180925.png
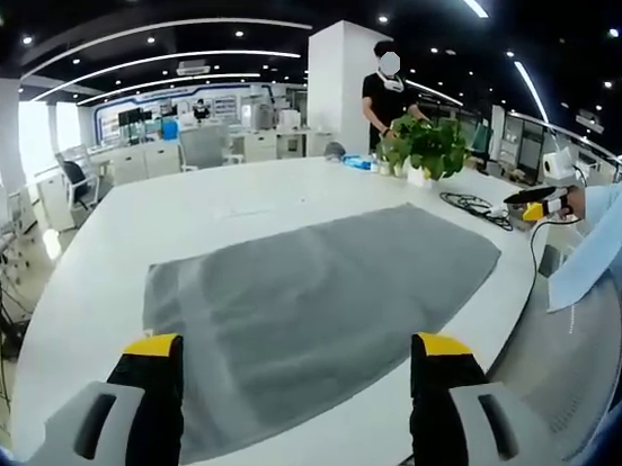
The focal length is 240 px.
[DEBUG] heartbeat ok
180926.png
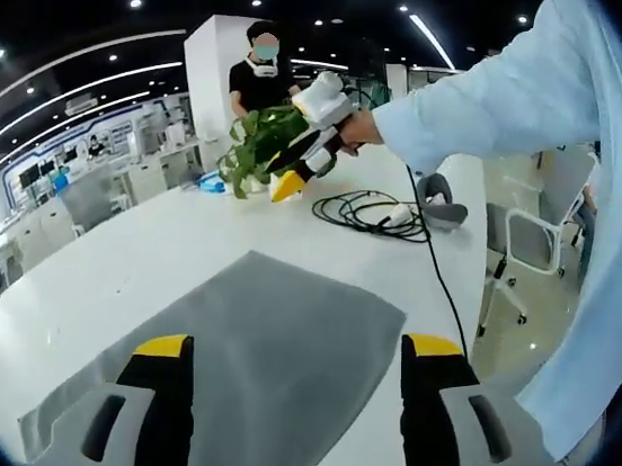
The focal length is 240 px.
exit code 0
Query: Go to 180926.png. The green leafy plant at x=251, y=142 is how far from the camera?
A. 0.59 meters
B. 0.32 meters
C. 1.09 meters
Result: A
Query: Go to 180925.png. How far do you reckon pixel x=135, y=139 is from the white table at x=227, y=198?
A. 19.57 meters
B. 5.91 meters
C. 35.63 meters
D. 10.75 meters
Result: B
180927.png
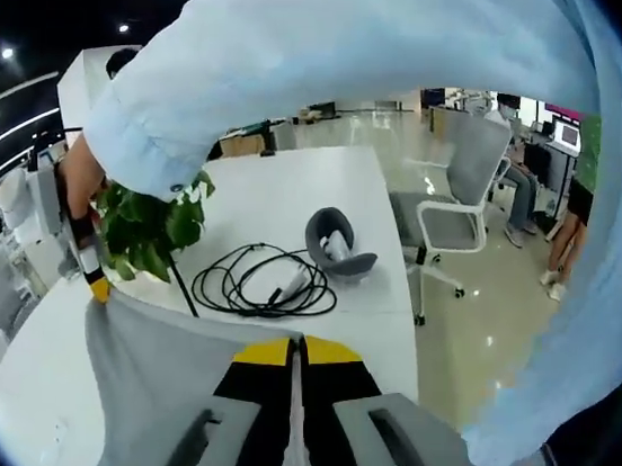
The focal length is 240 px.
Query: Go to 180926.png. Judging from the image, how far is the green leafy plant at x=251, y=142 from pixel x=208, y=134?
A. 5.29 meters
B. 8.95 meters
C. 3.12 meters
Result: C
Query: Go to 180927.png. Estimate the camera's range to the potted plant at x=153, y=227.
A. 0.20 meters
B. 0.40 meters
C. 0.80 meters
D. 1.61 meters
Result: B
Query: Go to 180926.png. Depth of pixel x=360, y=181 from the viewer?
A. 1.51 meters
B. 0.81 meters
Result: B
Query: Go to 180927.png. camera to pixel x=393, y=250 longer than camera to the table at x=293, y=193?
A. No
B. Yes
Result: A
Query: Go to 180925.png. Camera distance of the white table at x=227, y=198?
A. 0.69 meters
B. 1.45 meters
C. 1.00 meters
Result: A
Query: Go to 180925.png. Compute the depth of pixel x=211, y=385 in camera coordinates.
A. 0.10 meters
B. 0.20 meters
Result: B
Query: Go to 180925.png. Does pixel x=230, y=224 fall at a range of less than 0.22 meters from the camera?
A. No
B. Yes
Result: A
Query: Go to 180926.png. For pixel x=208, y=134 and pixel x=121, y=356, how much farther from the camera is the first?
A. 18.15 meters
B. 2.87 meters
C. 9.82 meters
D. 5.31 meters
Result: B
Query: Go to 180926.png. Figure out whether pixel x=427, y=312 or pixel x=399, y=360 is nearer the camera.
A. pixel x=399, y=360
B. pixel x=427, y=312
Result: A
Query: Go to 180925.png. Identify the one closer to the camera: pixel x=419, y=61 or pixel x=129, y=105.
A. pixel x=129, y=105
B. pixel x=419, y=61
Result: B
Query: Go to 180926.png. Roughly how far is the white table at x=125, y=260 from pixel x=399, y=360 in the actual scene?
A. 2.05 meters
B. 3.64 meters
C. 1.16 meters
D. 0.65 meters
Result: D
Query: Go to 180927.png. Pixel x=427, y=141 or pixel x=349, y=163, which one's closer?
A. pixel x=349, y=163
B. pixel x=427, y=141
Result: A
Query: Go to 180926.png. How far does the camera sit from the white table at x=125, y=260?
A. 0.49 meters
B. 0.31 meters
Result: A
